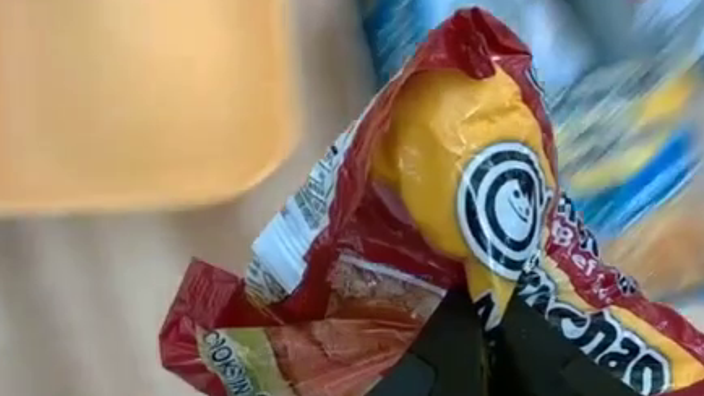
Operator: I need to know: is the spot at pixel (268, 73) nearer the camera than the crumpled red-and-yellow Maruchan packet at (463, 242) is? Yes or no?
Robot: no
